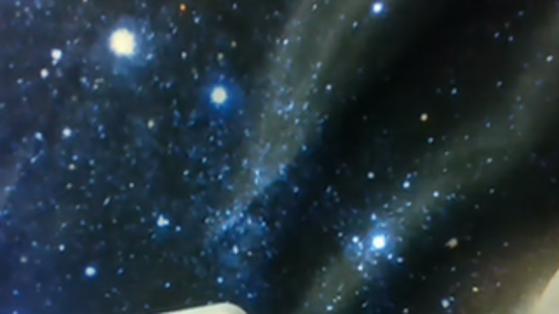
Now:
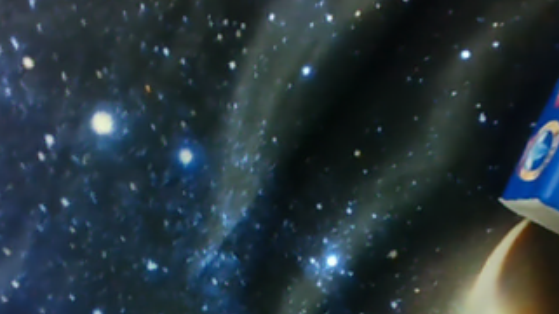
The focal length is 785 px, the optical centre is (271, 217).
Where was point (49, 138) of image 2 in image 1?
[56, 53]
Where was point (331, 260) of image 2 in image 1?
[378, 241]
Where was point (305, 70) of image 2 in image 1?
[376, 7]
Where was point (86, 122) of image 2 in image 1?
[103, 39]
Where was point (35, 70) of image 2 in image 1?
out of view
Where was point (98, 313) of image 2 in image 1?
[91, 270]
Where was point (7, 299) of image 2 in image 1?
out of view
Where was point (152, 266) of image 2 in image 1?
[163, 222]
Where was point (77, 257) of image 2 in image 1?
[73, 200]
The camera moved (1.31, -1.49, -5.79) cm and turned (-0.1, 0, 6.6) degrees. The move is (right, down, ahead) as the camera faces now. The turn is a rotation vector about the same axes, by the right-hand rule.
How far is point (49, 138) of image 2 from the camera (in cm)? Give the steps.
In image 1: (56, 53)
Lens distortion: small
Corrected for the turn = (56, 53) rotated by (0.1, 0, -6.6) degrees = (38, 77)
Parallax in y = 77 − 138 = -61 px
Pixels from centre = 77 − 217 = -140 px
Depth = (focal length × move down − pixels from centre × move ahead) / parallax = (785 × (-1.49) − (-140) × (-5.79)) / (-61) = (-1169.65 − 810.6) / (-61) = -1980.25 / (-61) = 32.5 cm
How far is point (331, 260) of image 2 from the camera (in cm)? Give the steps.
In image 1: (378, 241)
Lens distortion: small
Corrected for the turn = (378, 241) rotated by (0.1, 0, -6.6) degrees = (380, 227)
Parallax in x = 380 − 331 = 49 px
Pixels from centre = 380 − 271 = 109 px
Depth = (focal length × move right − pixels from centre × move ahead) / parallax = (785 × 1.31 − 109 × (-5.79)) / 49 = (1028.35 − (-631.11)) / 49 = 1659.46 / 49 = 33.9 cm
